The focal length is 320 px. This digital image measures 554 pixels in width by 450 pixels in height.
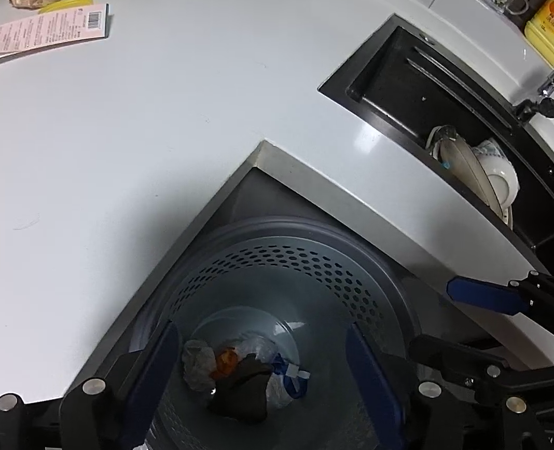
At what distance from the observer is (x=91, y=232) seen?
0.555 feet

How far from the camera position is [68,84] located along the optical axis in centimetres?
21.5

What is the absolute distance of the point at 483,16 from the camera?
1.513 feet

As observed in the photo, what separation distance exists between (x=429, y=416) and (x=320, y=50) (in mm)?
374

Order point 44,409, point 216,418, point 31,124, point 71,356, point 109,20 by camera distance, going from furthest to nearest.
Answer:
point 216,418 → point 109,20 → point 31,124 → point 71,356 → point 44,409

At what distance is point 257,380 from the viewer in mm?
419

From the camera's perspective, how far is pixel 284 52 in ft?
1.022

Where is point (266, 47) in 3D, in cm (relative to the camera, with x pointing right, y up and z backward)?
(-1.0, 19.3, -30.7)

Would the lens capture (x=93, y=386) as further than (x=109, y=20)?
No

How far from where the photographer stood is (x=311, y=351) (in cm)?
45.9

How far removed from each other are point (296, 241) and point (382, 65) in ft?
1.553

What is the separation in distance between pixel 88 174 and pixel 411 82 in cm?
61.2

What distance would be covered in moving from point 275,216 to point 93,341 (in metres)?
0.184

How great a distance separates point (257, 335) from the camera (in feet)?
1.544

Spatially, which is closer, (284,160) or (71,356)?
(71,356)

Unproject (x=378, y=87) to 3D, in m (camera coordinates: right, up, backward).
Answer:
(0.218, 0.294, -0.610)

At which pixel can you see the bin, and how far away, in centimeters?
[387, 281], 29.2 centimeters

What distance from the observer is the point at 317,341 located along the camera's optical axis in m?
0.450
